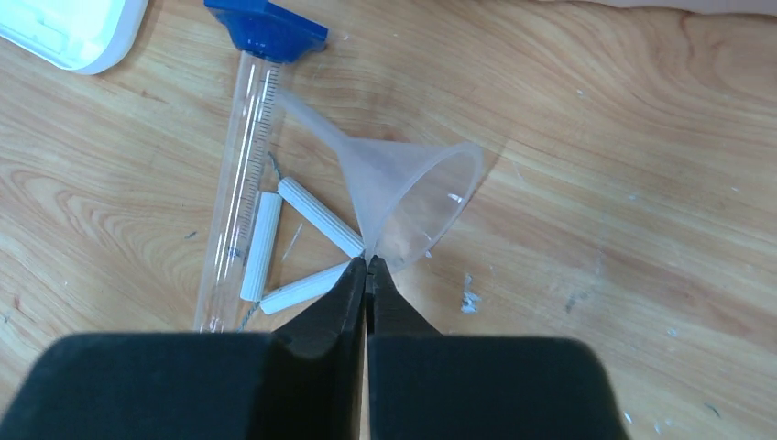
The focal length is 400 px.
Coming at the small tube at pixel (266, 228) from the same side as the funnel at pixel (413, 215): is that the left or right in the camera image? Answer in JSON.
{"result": "right"}
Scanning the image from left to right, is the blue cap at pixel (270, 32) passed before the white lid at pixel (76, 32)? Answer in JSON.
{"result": "no"}
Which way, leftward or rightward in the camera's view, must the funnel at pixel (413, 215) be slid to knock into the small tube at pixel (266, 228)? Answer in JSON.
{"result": "leftward"}
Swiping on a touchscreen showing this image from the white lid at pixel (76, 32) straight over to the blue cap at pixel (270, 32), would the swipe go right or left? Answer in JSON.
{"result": "right"}
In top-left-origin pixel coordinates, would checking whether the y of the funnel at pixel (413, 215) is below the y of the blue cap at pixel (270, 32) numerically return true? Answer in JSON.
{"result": "no"}
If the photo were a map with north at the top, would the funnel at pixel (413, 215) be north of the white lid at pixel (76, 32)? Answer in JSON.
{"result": "no"}
